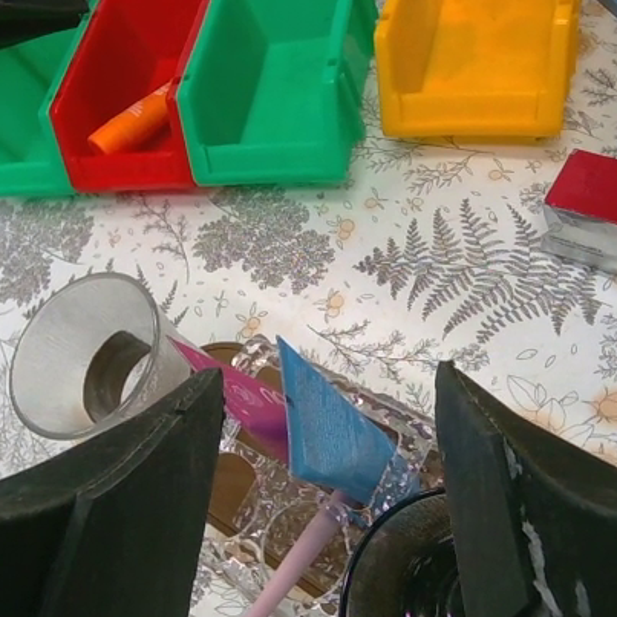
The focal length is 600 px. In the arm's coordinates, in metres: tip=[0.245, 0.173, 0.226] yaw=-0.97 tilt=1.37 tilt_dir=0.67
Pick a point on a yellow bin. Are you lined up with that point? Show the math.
Yellow bin: at (478, 28)
Where the gripper would land if lowered straight down: (415, 471)
Error right in the picture ≈ 0.051 m
Error up in the picture ≈ 0.359 m
Picture right, in the arm's axes = (cos(yaw), sin(yaw)) = (cos(-0.97), sin(-0.97)) = (0.565, -0.825)
Picture up, in the arm's axes = (-sin(yaw), cos(yaw)) = (0.825, 0.565)
Move = error right * picture right + error up * picture up = 0.051 * (0.565, -0.825) + 0.359 * (0.825, 0.565) = (0.325, 0.161) m
Target = tip + move = (0.245, 0.173) + (0.325, 0.161) = (0.570, 0.334) m
Distance to move = sqrt(0.325^2 + 0.161^2) = 0.363 m
Lined up (within 0.02 m)? 0.363 >= 0.02, so no
